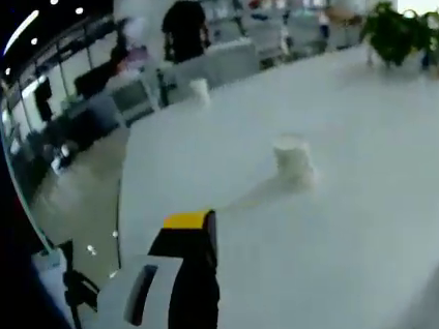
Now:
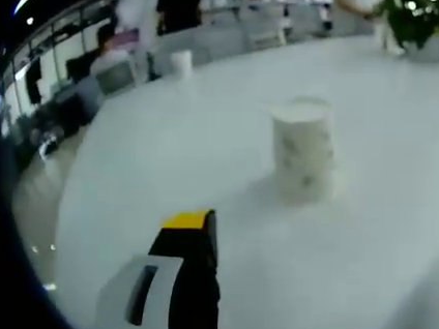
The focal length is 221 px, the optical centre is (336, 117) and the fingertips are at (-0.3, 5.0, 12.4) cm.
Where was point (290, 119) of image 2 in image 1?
[283, 147]
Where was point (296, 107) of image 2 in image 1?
[287, 140]
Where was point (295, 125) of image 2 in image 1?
[286, 151]
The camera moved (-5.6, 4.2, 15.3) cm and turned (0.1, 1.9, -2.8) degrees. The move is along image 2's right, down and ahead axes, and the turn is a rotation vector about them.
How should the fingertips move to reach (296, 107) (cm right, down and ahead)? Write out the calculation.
In image 1: (287, 140)
Lens distortion: small
Corrected for the turn = (287, 140) rotated by (-0.1, -1.9, 2.8) degrees = (278, 138)
Disparity in y = 138 - 107 = 31 px
Pixels from centre = 138 - 117 = 21 px
Depth = (focal length × move down - pixels from centre × move ahead) / disparity = (221 × 4.2 - 21 × 15.3) / 31 = (928.2 - 321.3) / 31 = 606.9 / 31 = 19.6 cm
Right of the camera = (x - centre x) × depth / focal length = (296 - 336) × 19.6 / 221 = -3.5 cm
Down from the camera = (y - centre y) × depth / focal length = (107 - 117) × 19.6 / 221 = -0.9 cm
From the fingertips = (right, down, depth) - fingertips = (-3.5, -0.9, 19.6) - (-0.3, 5.0, 12.4) = (-3.2, -5.9, 7.2) cm
Between the fingers? no
